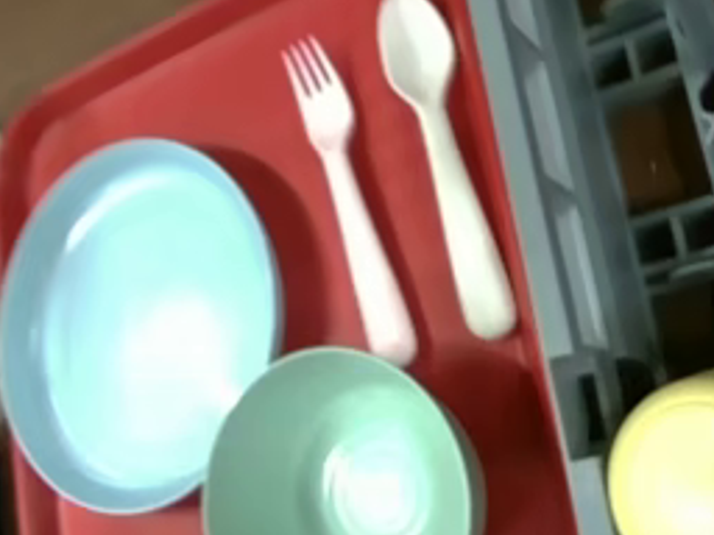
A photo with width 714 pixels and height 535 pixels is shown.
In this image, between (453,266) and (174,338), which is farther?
(174,338)

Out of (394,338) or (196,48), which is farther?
(196,48)

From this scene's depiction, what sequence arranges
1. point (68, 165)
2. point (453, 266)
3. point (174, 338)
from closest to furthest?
1. point (453, 266)
2. point (174, 338)
3. point (68, 165)

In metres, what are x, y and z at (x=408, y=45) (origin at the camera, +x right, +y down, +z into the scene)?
(0.023, -0.097, 0.399)

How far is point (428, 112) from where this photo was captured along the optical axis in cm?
38.7

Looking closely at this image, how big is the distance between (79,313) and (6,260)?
0.07m

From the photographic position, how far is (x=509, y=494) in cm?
35.3

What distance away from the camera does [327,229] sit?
1.367 ft

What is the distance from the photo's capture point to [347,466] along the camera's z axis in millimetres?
390

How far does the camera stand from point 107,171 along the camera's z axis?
47.7cm

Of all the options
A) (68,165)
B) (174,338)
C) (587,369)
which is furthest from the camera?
(68,165)

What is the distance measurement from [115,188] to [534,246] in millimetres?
284

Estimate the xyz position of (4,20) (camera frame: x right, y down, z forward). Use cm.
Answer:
(-21.8, -15.3, 57.2)

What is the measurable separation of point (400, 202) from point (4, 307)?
235mm

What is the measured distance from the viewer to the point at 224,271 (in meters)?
0.44

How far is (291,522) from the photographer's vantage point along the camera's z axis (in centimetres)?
39.1

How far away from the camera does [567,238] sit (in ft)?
0.94

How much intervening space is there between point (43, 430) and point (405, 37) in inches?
10.80

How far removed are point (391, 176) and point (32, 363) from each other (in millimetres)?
229

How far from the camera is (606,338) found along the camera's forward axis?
276 millimetres

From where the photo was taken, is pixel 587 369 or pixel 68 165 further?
pixel 68 165

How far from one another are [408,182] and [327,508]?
147mm

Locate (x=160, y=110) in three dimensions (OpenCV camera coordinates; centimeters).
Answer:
(-10.3, -8.3, 48.4)
